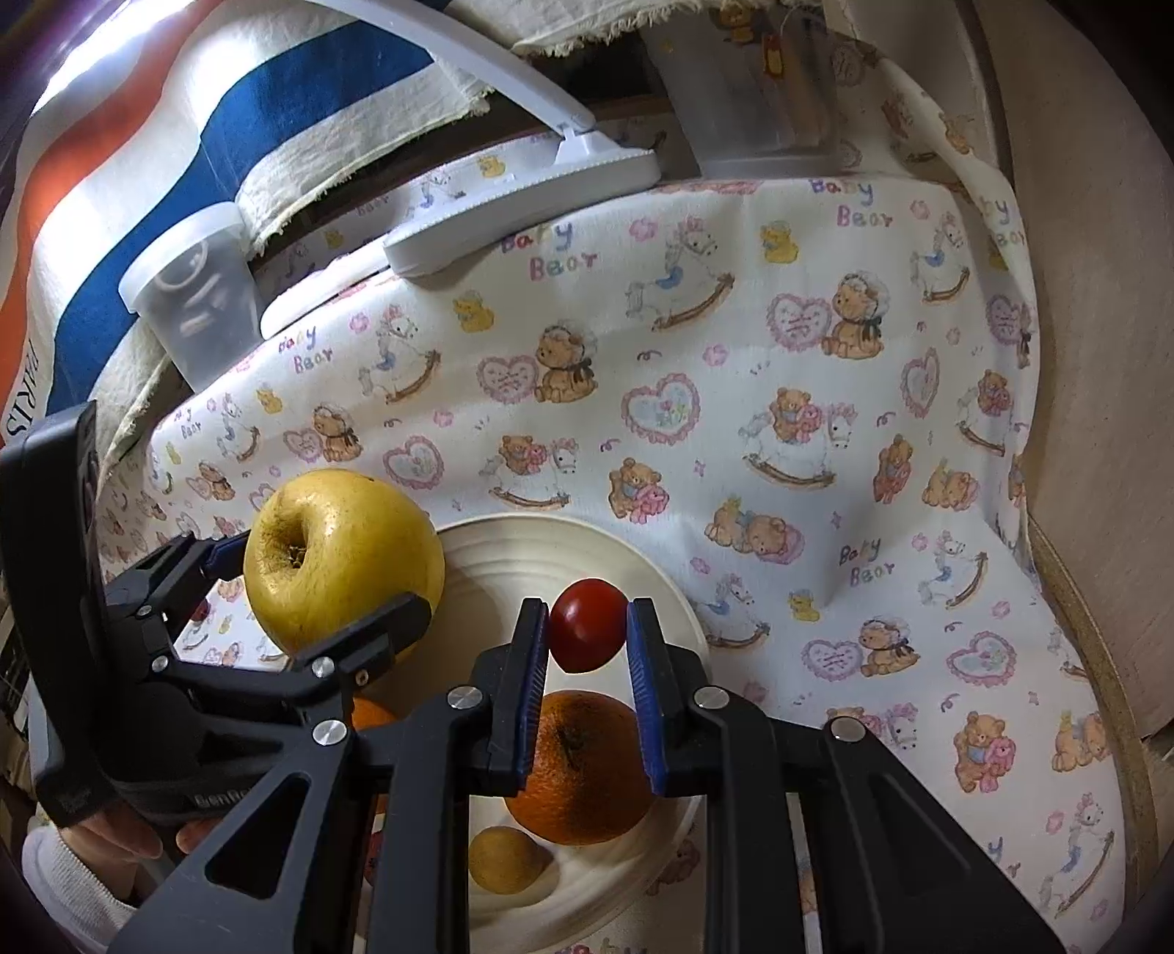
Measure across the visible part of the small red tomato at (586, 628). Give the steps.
Actual size ~ 2.8 cm
Edges: (584, 673), (590, 578)
Apparent size = sqrt((590 - 584)**2 + (673 - 578)**2) = 95 px
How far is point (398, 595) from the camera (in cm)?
14.1
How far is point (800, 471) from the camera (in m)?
0.184
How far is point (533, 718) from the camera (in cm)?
8.2
